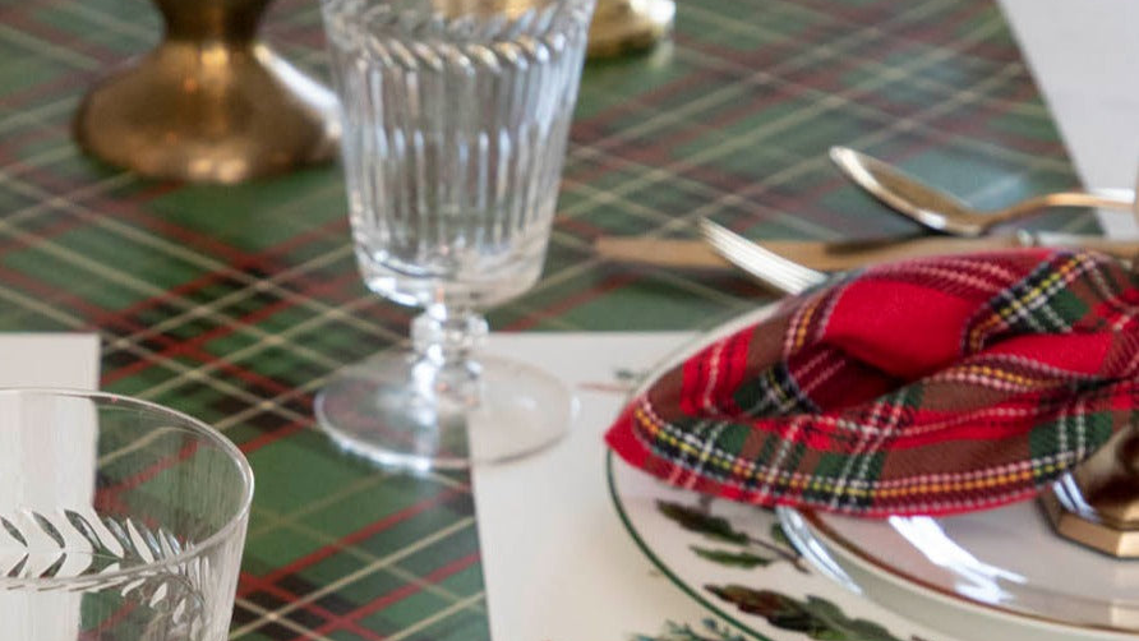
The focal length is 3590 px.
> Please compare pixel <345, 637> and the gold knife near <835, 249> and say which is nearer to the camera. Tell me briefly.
Pixel <345, 637>, it seems.
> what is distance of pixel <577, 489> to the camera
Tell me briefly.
Its depth is about 96.6 centimetres.
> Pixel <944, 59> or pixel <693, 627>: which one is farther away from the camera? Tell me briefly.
My answer is pixel <944, 59>.
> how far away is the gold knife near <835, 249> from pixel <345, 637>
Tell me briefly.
The distance is about 25.8 centimetres.
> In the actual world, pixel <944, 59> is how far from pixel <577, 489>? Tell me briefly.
About 36.4 centimetres, straight-line.
